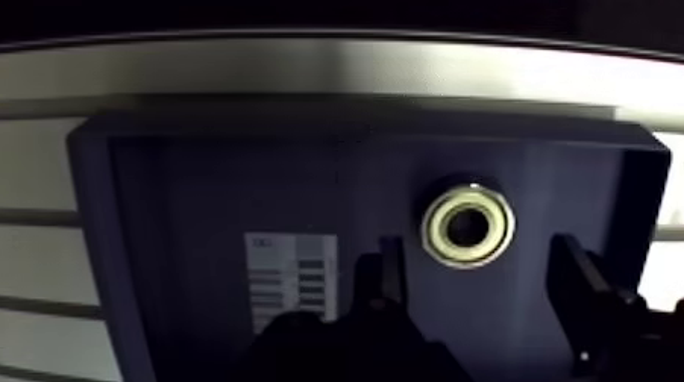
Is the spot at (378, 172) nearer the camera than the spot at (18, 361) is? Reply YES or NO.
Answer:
YES.
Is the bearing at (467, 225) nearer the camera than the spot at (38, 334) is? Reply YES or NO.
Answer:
YES.
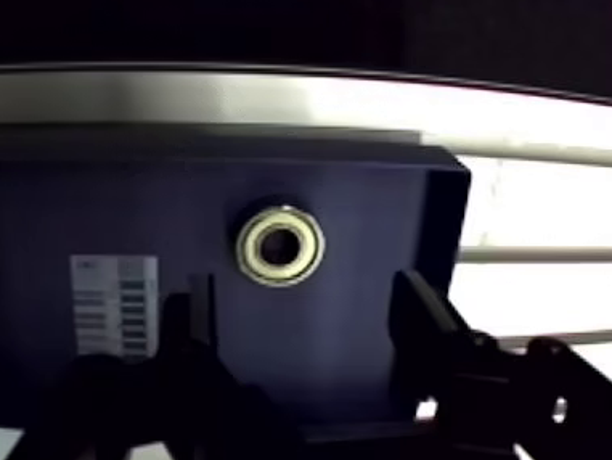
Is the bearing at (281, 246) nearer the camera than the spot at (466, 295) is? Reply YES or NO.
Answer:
YES.
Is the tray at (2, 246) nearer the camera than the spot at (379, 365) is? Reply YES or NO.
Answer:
YES.
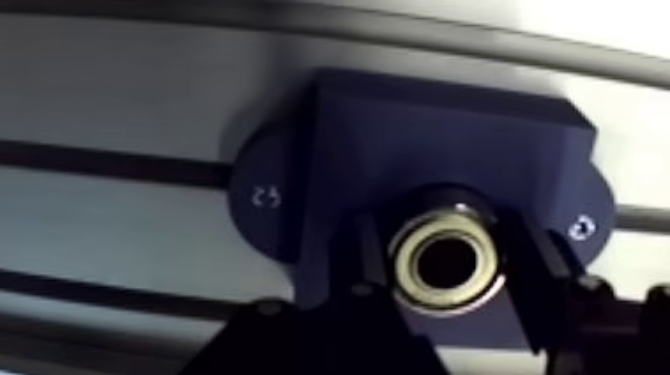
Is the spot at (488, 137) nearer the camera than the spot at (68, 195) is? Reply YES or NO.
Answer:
YES.
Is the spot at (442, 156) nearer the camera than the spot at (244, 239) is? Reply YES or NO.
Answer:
YES.
